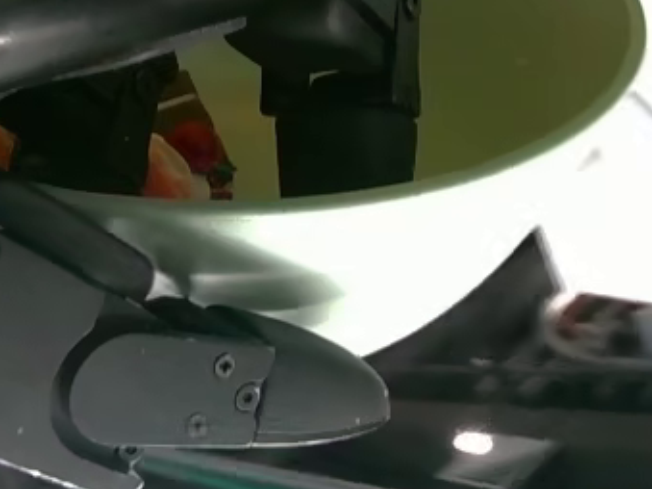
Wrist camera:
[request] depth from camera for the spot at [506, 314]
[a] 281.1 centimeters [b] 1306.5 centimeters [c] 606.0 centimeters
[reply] [c]
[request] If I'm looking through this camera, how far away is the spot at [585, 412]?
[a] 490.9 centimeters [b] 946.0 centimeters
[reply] [a]
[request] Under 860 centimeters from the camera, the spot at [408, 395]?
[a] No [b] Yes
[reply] [b]
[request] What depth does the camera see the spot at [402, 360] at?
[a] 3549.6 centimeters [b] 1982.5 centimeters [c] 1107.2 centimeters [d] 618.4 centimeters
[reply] [d]
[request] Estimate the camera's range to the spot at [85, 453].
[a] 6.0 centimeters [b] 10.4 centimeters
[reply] [b]
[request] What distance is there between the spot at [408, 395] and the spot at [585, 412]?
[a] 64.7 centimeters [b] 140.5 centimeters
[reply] [b]
